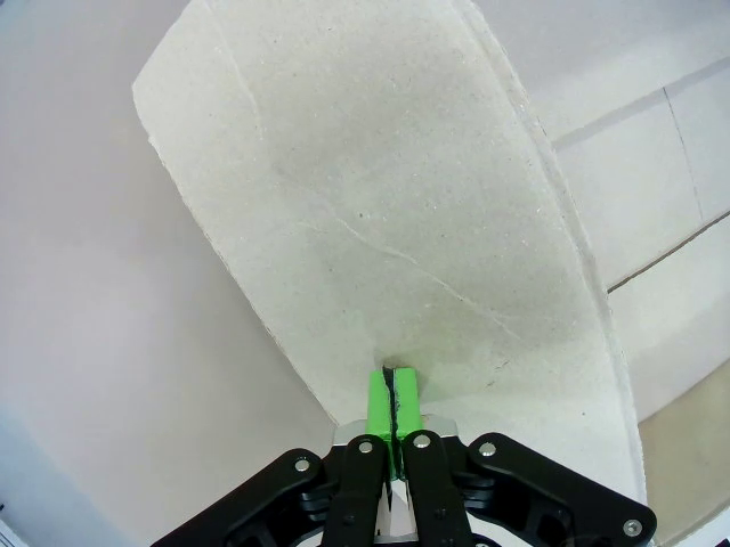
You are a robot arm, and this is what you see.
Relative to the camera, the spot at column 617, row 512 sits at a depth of 6.5 cm.
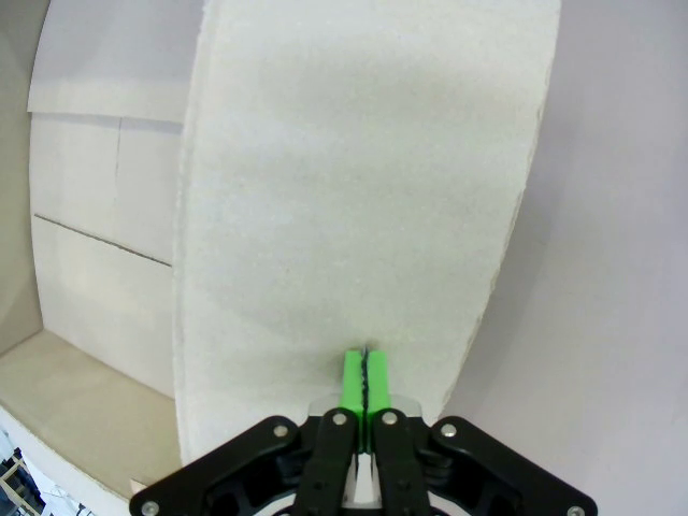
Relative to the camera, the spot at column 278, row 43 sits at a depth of 9.8 cm.
